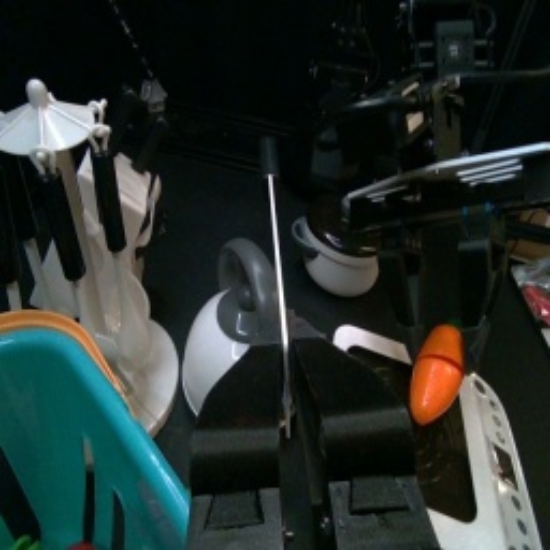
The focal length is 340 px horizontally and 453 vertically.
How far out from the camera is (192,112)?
740 millimetres

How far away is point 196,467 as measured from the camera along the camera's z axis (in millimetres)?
70

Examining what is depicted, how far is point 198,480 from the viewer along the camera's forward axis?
0.228 ft

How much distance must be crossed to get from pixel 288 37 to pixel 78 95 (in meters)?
0.40

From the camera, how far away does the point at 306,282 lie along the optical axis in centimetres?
44.1

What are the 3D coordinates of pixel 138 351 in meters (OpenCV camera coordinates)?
(-0.114, 0.046, 0.279)

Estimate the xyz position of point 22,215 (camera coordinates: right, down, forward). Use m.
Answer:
(-0.178, -0.032, 0.234)

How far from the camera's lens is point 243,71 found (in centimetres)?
71.0

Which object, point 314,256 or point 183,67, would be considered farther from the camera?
point 183,67

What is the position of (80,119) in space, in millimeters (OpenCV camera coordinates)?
(-120, -73, 205)

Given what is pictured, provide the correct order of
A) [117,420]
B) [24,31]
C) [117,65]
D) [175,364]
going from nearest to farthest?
[117,420]
[175,364]
[24,31]
[117,65]

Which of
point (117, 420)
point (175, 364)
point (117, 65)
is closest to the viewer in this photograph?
point (117, 420)

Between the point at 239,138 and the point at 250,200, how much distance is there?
0.18 m

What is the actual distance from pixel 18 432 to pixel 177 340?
16.9 cm

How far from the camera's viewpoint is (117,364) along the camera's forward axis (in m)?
0.26

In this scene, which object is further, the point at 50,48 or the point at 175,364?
the point at 50,48

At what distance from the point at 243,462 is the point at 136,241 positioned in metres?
0.30

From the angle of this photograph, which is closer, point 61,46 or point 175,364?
point 175,364

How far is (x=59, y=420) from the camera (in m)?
0.20

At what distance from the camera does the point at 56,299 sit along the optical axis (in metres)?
0.29

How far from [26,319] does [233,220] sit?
0.34 m

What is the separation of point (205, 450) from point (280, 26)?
2.319 feet

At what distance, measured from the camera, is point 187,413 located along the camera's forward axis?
12.13 inches
